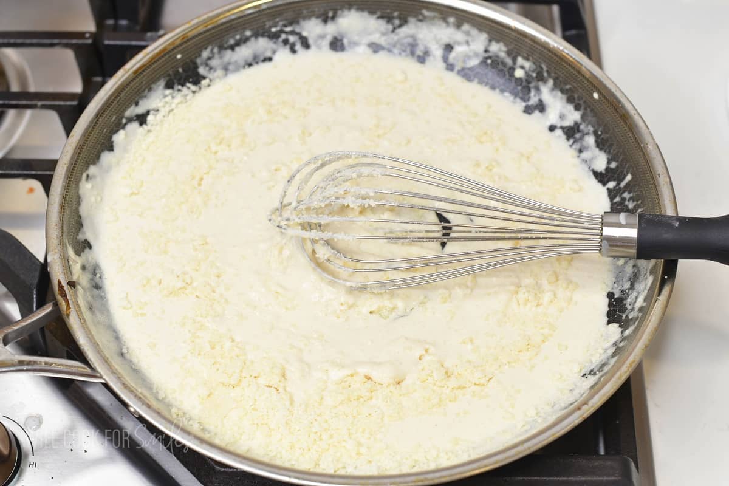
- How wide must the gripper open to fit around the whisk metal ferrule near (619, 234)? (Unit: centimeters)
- 2 centimeters
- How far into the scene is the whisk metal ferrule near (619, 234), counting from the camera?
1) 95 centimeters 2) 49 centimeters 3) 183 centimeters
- 2) 49 centimeters
